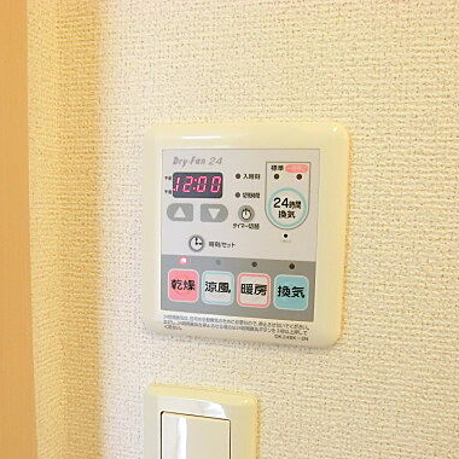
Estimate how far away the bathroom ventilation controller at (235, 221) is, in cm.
29.3
